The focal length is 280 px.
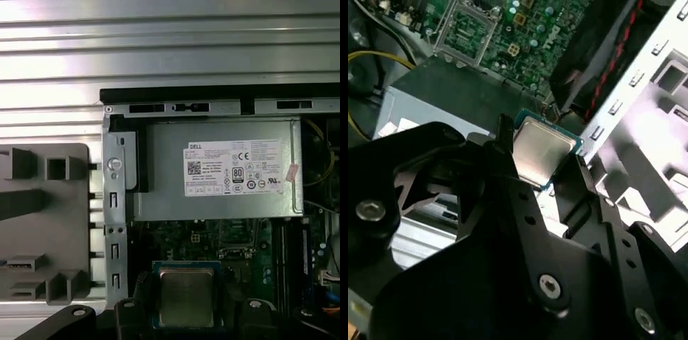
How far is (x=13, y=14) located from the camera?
1.275 feet

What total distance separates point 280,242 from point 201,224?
10.4 cm

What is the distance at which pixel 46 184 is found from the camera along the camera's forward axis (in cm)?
37.4

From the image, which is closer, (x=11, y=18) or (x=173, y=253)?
(x=173, y=253)

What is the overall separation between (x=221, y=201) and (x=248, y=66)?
0.24 meters

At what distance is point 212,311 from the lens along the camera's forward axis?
14.9 cm

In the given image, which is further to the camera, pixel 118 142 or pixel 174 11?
pixel 174 11

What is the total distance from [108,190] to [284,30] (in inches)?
13.28

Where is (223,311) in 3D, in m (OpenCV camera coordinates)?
(0.026, 0.068, 0.134)

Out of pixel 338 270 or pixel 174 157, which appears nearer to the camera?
pixel 174 157

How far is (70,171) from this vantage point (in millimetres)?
340

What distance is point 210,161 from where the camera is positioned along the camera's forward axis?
222mm

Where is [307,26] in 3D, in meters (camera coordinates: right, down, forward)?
(0.188, -0.197, 0.383)

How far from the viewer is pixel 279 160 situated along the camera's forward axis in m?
0.22

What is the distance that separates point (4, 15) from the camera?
38.9cm

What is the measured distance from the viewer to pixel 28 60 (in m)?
0.39

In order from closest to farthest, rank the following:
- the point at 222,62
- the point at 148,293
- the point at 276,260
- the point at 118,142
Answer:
the point at 148,293
the point at 118,142
the point at 276,260
the point at 222,62

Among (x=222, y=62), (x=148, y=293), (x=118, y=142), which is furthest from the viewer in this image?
(x=222, y=62)

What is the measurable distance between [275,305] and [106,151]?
0.983 feet

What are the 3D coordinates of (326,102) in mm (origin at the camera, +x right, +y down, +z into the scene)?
(119, -51, 212)

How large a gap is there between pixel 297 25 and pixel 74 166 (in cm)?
35.4

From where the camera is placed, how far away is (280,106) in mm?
213

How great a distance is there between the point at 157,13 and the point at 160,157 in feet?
0.86
